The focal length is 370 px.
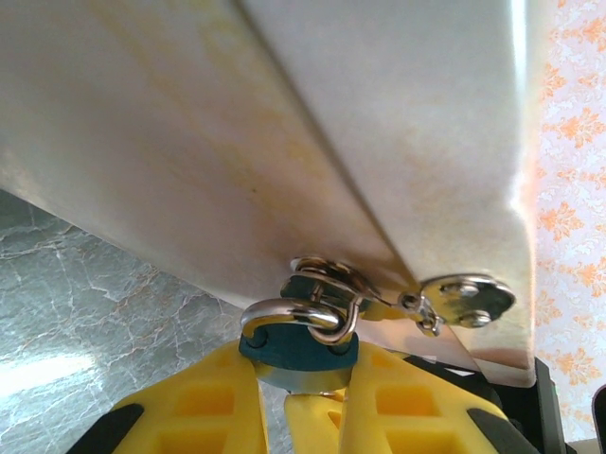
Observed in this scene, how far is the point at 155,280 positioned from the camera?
0.488 feet

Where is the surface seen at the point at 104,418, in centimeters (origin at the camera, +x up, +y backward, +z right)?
(-3.1, -6.0, -3.2)

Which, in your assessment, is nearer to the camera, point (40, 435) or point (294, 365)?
point (294, 365)

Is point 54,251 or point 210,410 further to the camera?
point 54,251

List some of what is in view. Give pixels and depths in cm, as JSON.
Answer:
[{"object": "padlock", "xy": [283, 346], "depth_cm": 7.8}]

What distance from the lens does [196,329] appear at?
170mm

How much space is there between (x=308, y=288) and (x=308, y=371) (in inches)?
0.70

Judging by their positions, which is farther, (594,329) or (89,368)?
(594,329)

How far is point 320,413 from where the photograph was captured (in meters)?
0.12

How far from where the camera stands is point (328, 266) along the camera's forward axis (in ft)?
0.24

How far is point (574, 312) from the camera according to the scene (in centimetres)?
56.1

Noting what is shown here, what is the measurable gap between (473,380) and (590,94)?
0.61 m

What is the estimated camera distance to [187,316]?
16.5 centimetres

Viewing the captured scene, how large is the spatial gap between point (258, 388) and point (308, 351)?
0.041 feet

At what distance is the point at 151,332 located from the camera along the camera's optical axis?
0.500 feet

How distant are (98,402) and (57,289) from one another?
0.05 m

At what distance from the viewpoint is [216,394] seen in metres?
0.07

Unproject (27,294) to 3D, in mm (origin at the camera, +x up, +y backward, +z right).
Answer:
(-21, -115, -84)
